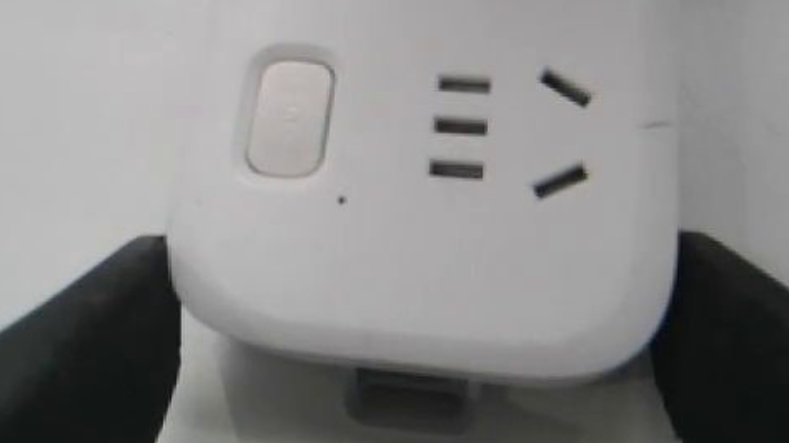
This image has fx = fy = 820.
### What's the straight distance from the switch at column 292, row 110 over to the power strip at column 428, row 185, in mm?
Roughly 23mm

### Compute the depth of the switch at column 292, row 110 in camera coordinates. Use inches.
Roughly 4.7in

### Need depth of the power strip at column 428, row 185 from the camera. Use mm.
Roughly 112mm

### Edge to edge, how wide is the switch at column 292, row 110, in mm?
Roughly 11mm

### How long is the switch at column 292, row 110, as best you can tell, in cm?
Roughly 1.7cm

